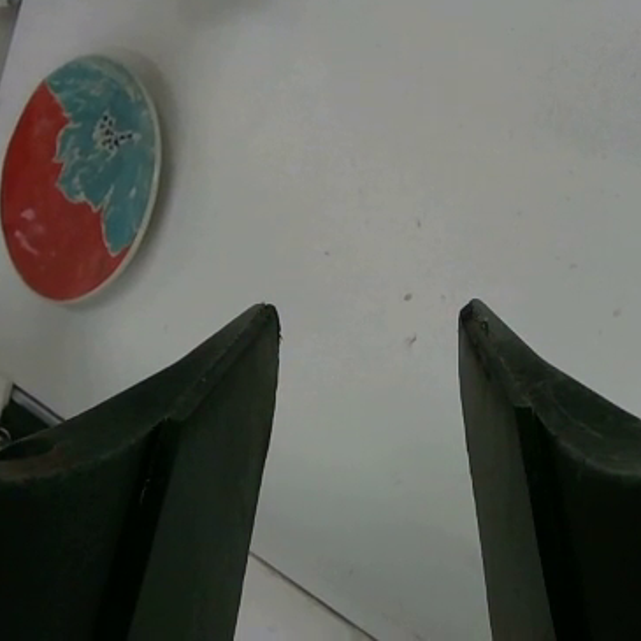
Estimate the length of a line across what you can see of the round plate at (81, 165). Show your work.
True size ≈ 21.1 cm
Edges: (55, 299), (104, 56)
Apparent size = √((104 − 55)² + (299 − 56)²) = 248 px
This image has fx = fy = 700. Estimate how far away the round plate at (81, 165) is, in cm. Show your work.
Distance from the camera = focal length × true size / apparent size = 700 × 21.1 / 248 = 59.6 cm
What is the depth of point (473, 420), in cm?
12.6
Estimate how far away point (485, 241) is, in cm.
41.2
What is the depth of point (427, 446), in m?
0.42
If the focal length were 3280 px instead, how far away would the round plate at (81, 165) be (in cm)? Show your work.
Distance from the camera = focal length × true size / apparent size = 3280 × 21.1 / 248 = 279.1 cm
